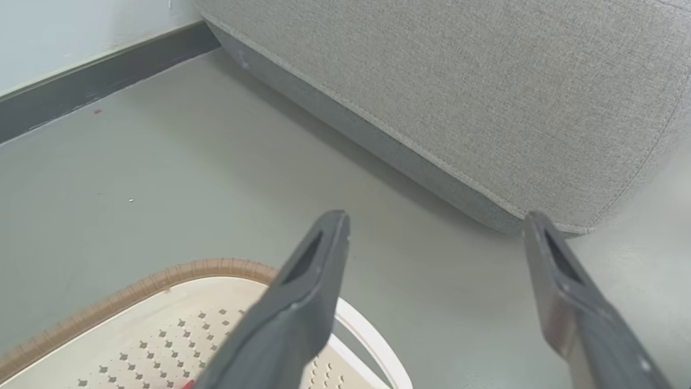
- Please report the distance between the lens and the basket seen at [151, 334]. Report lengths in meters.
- From where the picture was taken, the basket seen at [151, 334] is about 0.294m away.
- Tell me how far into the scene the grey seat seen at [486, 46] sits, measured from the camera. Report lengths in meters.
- The distance from the camera to the grey seat seen at [486, 46] comes out to 0.326m.
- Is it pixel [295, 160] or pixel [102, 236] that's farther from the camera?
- Of pixel [295, 160] and pixel [102, 236], the more distant from the viewpoint is pixel [295, 160].
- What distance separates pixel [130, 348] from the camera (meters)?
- The z-distance from the camera to pixel [130, 348] is 0.289m.
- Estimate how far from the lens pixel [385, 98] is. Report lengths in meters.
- Pixel [385, 98] has a depth from the camera of 0.419m.
